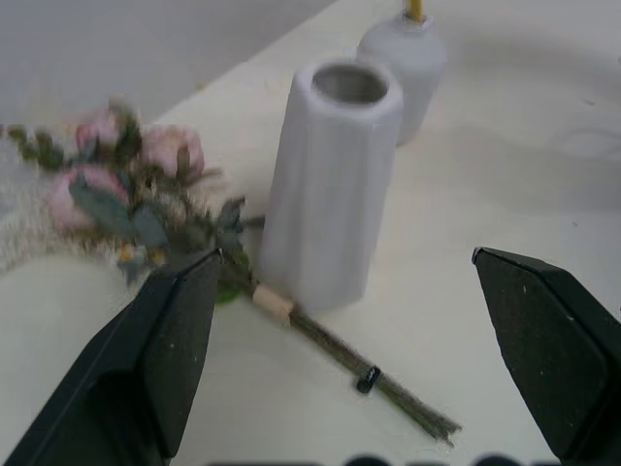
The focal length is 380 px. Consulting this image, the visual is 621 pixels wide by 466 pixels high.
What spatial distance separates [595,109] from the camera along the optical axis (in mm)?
411

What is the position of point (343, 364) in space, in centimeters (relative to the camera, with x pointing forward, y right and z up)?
(22.1, 2.0, -7.6)

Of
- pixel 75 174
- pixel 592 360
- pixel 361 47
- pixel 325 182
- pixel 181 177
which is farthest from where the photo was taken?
pixel 361 47

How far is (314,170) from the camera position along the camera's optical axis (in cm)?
16.0

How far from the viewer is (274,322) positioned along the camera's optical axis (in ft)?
0.777

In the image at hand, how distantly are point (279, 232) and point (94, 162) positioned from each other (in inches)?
4.48

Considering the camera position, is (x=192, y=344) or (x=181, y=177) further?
(x=181, y=177)

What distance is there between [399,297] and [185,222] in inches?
5.68

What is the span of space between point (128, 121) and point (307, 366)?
0.178m

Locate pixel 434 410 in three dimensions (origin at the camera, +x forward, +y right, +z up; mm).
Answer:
(217, 71, -101)

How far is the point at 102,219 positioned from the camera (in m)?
0.192

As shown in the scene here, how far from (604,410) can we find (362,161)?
0.113 m

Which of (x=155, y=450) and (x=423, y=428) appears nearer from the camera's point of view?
(x=155, y=450)

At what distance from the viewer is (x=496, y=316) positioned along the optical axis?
0.307 feet

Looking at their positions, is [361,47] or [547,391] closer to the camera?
[547,391]

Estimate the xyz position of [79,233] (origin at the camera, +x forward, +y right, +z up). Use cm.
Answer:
(20.8, -12.7, 0.0)

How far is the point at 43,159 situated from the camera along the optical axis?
243 mm

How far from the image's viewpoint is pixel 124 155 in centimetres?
22.3

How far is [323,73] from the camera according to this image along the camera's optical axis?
0.155 meters

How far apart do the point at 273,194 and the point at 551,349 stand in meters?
0.141

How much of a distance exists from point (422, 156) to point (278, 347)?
21.0 centimetres

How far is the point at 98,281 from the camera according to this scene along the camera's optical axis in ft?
0.789

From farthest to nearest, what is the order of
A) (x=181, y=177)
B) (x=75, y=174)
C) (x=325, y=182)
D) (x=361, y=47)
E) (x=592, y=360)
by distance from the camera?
1. (x=361, y=47)
2. (x=181, y=177)
3. (x=75, y=174)
4. (x=325, y=182)
5. (x=592, y=360)
